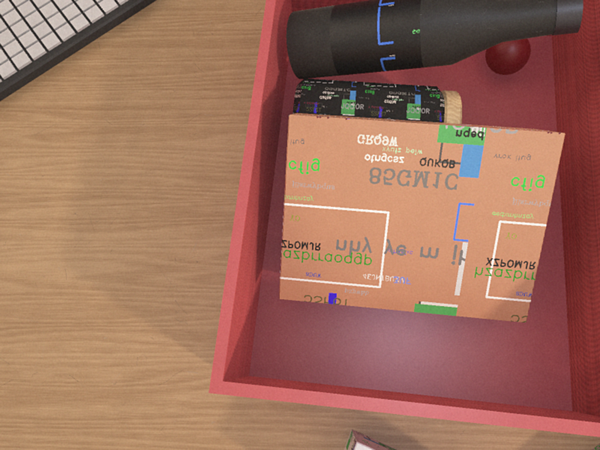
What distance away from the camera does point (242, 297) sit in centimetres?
36.0

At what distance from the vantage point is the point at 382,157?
1.170 feet

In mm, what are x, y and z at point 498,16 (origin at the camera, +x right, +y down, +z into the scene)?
(154, -163, 364)

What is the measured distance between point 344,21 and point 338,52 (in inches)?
1.00

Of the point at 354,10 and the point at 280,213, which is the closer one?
the point at 354,10

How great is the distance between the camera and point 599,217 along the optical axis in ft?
1.27

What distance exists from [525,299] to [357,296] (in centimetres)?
13.4

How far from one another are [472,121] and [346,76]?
0.462 feet

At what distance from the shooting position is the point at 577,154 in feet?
1.42

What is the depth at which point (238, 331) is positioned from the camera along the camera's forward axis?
0.36 metres

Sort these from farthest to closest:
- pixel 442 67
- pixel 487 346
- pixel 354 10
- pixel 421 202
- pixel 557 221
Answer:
pixel 442 67
pixel 557 221
pixel 487 346
pixel 354 10
pixel 421 202

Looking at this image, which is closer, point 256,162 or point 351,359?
point 256,162

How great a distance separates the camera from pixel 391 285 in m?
0.38

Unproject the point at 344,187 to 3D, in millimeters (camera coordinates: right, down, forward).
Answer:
(35, -30, 365)

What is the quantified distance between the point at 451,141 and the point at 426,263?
0.10m

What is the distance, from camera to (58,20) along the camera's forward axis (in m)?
0.53

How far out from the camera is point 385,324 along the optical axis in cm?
43.2

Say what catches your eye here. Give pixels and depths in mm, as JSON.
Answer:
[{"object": "box", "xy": [415, 214], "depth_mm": 365}, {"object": "ball", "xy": [508, 56], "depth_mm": 464}, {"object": "bottle", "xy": [415, 32], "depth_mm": 375}]
